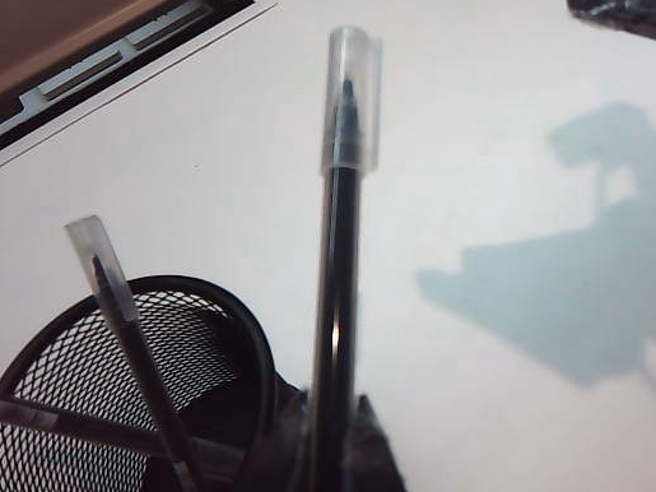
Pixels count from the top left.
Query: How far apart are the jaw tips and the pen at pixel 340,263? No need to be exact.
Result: 3 cm
